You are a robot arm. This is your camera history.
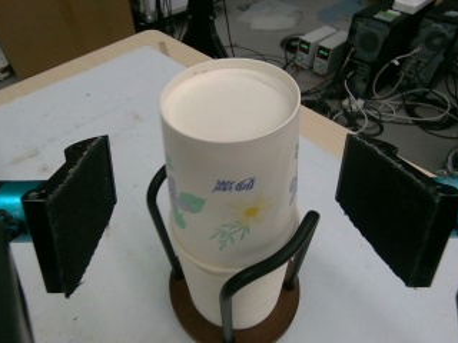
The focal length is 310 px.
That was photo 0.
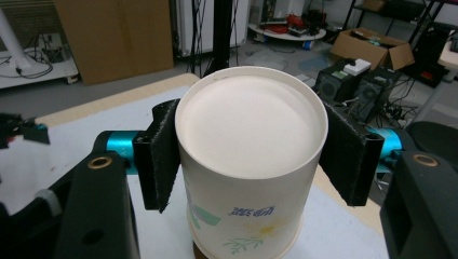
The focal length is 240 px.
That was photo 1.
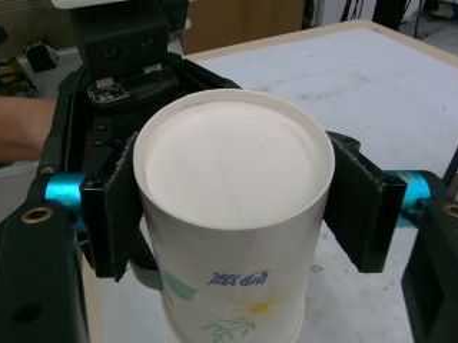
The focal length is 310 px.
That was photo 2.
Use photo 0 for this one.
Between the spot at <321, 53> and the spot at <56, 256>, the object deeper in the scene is the spot at <321, 53>.
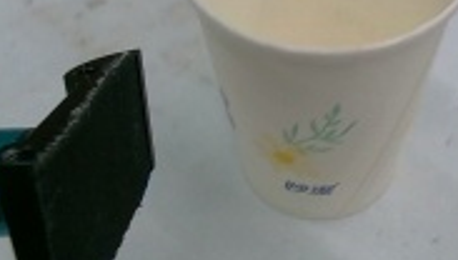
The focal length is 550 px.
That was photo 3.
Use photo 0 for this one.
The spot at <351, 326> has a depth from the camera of 0.8 ft.
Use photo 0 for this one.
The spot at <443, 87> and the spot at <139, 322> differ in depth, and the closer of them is the spot at <139, 322>.
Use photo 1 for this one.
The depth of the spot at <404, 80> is 7.4 ft.
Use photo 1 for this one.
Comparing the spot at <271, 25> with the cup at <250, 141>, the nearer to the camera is the cup at <250, 141>.
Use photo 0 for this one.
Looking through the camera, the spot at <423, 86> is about 4.9 ft away.
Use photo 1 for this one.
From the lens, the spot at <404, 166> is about 0.2 ft away.
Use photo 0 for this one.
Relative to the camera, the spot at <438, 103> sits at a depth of 4.9 ft.
